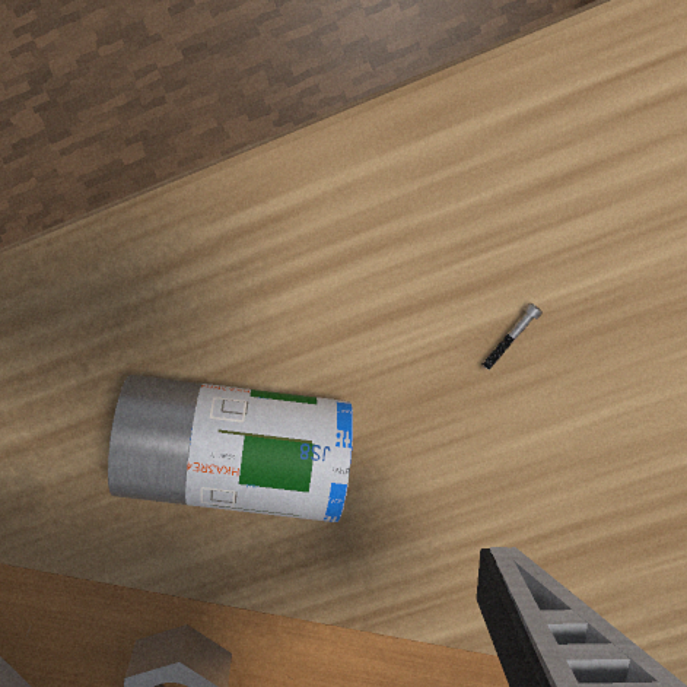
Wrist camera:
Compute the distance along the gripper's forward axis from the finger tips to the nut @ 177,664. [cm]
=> 7.0 cm forward.
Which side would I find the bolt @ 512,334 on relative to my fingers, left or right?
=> It's right for the bolt @ 512,334.
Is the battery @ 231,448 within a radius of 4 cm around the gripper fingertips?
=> no
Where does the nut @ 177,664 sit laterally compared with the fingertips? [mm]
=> For the nut @ 177,664: 23 mm left.
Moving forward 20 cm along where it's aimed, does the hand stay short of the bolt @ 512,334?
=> no
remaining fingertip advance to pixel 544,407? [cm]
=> That'd be 8.4 cm.
